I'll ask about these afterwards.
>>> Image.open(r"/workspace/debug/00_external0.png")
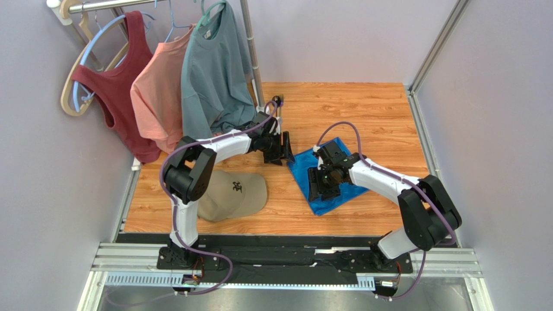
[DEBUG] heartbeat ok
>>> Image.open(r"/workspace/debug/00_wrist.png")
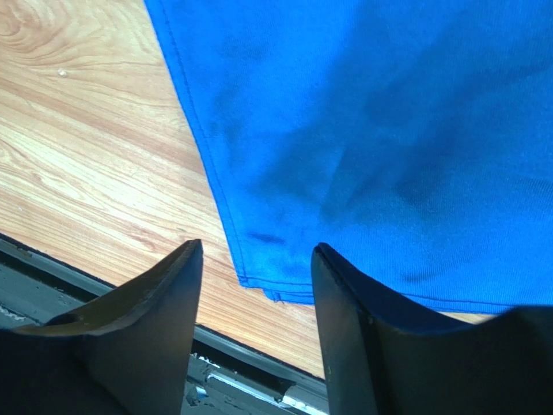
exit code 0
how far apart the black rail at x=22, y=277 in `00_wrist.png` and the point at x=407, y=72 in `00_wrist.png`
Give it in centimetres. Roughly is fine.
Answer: 31 cm
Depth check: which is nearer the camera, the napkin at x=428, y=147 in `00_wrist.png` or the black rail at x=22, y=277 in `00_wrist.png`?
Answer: the napkin
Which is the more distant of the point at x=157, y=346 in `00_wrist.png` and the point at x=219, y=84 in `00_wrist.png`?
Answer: the point at x=219, y=84 in `00_wrist.png`
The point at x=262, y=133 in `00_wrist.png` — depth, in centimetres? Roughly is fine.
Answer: 14 cm
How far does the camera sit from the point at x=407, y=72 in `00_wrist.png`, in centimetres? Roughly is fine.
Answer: 11 cm
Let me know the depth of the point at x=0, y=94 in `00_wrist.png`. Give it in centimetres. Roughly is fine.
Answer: 17 cm
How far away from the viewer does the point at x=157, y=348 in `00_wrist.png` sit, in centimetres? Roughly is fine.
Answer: 8 cm
